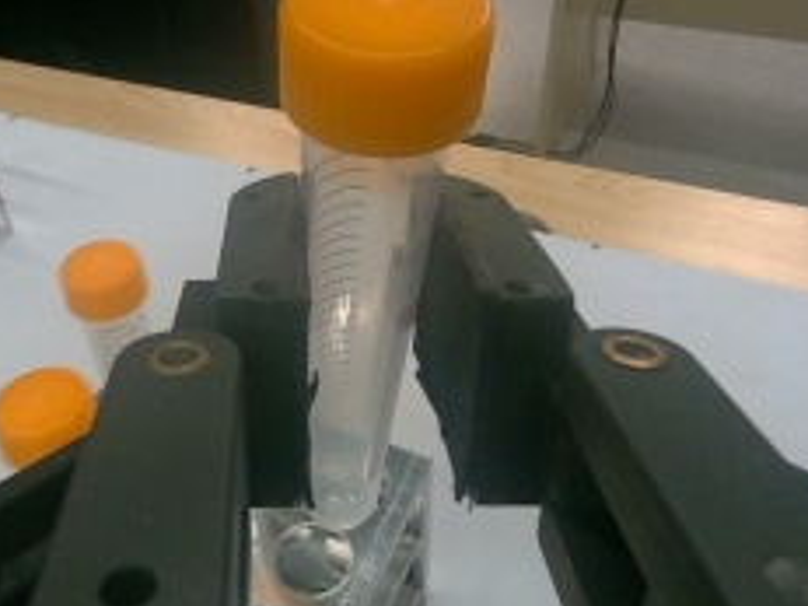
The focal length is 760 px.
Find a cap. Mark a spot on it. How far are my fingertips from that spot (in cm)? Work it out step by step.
Where the fingertips would meet: at (367, 293), depth ≈ 11.2 cm
Cap: at (103, 281), depth ≈ 18.9 cm
Forward = object depth − fingertip depth = 18.9 − 11.2 = 7.7 cm
Right of the fingertips ≈ -5.9 cm
Down from the fingertips ≈ 0.2 cm
Distance = √(forward² + right² + down²) = √(7.7² + (-5.9)² + 0.2²) = 9.7 cm
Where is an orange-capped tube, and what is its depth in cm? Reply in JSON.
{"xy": [386, 12], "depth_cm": 6.6}
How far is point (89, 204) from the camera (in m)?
0.45
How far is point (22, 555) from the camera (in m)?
0.07
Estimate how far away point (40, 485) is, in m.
0.07
